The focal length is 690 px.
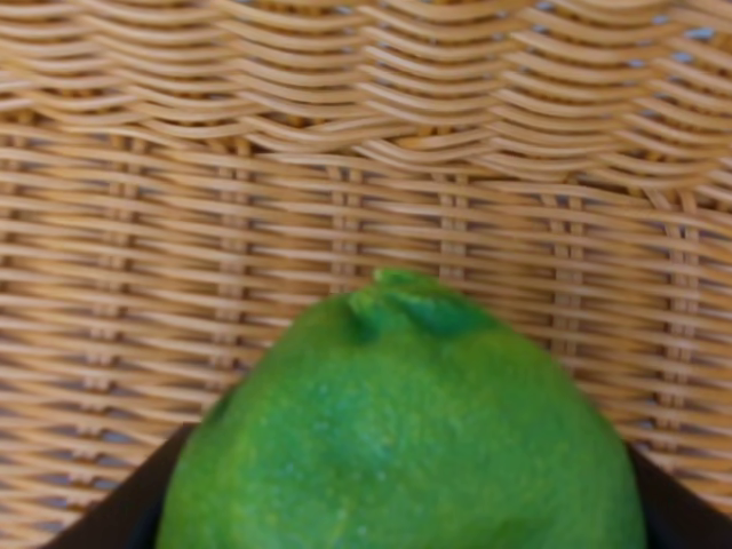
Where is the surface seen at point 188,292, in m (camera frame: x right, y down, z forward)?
(-0.038, 0.003, 0.146)

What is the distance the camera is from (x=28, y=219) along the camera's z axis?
0.476ft

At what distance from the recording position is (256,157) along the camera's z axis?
0.477ft

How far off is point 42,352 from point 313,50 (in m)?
0.08

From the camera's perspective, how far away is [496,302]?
0.485ft

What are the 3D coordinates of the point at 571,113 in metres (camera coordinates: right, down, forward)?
(0.038, -0.031, 0.133)

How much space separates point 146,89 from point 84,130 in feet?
0.06

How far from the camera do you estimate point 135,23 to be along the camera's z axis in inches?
4.91

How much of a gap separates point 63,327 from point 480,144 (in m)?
0.09

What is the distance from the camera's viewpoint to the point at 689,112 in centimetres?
13.3

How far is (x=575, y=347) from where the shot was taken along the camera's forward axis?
0.15 m

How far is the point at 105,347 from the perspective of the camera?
14.7 cm

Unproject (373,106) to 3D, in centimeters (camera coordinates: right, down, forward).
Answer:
(0.1, -3.3, 13.5)

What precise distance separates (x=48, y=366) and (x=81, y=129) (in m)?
0.05

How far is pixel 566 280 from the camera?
14.8 cm

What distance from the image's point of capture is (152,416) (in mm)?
148

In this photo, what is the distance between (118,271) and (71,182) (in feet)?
0.07

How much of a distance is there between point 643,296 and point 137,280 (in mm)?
107
